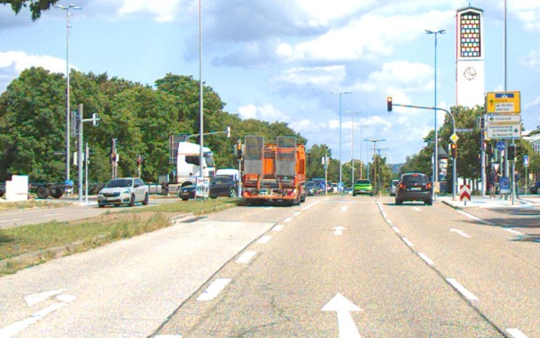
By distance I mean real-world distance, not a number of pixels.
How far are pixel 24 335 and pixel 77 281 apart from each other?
5498mm

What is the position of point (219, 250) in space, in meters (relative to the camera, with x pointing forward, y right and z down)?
(23.68, -1.06, 1.62)

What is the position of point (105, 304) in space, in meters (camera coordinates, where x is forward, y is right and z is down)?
(13.72, -1.97, 1.56)

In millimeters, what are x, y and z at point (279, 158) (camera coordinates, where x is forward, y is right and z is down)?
(52968, 430, -484)

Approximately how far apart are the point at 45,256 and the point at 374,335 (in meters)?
10.2

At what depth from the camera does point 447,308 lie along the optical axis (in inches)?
525

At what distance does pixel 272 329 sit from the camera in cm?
1155

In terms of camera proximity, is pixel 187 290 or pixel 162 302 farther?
pixel 187 290

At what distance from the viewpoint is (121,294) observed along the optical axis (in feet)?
48.8

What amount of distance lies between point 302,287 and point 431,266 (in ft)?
15.0

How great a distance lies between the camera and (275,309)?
1328cm

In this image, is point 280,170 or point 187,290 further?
point 280,170

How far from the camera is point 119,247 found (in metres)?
24.3

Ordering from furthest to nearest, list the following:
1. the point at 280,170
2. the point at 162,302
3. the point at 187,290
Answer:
the point at 280,170, the point at 187,290, the point at 162,302

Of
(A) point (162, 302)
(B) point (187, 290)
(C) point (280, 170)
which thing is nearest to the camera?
(A) point (162, 302)

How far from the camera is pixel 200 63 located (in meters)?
54.9

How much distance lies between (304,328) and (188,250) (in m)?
12.2

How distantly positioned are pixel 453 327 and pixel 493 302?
2.63 m

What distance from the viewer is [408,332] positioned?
11133mm

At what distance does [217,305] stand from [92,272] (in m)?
4.74

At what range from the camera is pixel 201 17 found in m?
54.9

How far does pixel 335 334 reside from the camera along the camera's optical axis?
435 inches
